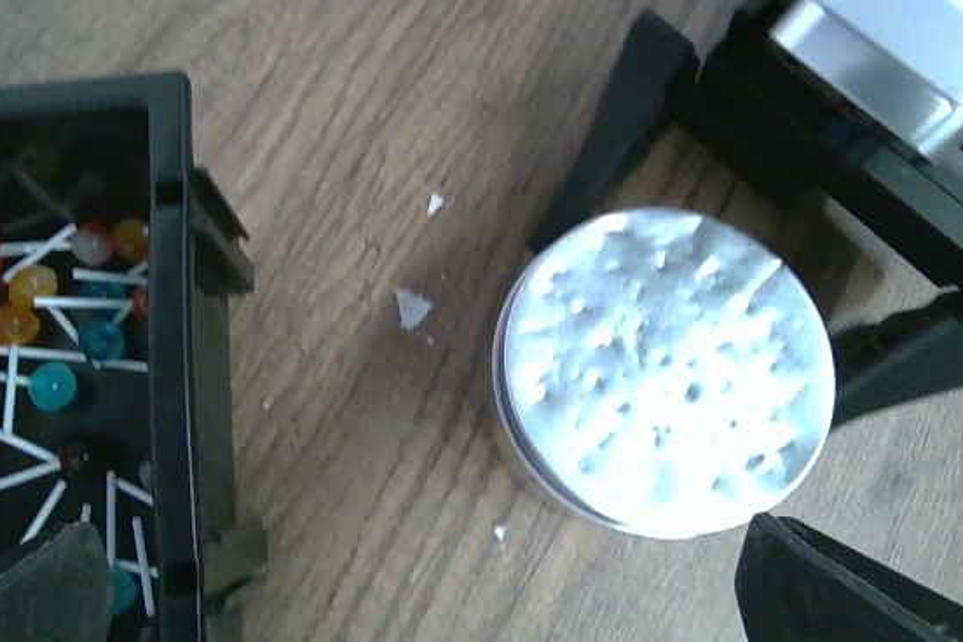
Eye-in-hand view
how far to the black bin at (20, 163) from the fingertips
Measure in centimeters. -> 17.0cm
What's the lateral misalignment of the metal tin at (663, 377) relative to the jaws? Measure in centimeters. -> right: 5.8cm
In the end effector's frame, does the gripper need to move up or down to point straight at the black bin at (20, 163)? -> up
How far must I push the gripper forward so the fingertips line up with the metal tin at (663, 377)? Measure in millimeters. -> 72mm
